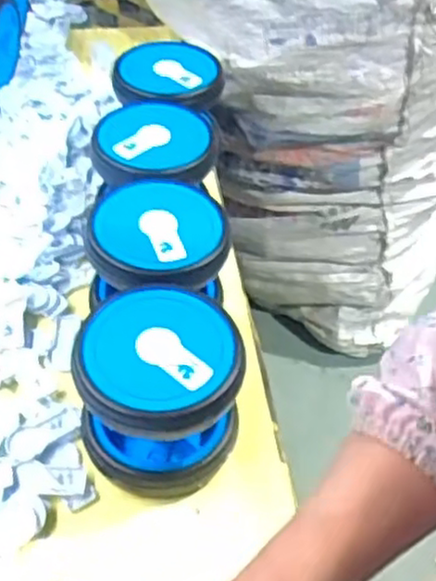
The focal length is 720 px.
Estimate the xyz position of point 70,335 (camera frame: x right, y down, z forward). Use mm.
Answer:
(-146, 45, 716)

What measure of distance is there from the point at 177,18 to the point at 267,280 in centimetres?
62.5

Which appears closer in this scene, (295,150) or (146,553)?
(146,553)

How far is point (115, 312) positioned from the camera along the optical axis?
0.582 m

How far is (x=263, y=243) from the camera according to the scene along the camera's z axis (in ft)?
4.666

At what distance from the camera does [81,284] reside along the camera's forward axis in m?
0.762

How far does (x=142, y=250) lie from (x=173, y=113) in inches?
8.34

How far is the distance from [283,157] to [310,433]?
658 millimetres

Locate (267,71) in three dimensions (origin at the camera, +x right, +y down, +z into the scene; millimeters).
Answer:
(70, -310, 1002)

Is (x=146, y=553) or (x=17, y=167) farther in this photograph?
(x=17, y=167)

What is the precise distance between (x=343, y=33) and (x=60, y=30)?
45.2 cm

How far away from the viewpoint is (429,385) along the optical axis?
1.189ft

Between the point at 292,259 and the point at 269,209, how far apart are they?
0.142 m

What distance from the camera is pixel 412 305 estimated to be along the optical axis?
60.65 inches

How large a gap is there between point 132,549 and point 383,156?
2.660 feet

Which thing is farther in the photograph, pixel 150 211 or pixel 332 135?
pixel 332 135

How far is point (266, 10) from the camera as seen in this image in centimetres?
95.9

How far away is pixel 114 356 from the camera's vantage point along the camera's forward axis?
557 mm

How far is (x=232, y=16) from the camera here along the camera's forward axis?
3.196 feet

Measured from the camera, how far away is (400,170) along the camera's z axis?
1254 mm

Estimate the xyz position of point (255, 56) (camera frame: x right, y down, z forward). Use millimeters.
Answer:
(54, -329, 988)

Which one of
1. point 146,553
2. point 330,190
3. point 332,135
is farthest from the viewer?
point 330,190

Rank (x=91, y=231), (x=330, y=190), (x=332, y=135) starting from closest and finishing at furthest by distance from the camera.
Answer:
(x=91, y=231) → (x=332, y=135) → (x=330, y=190)
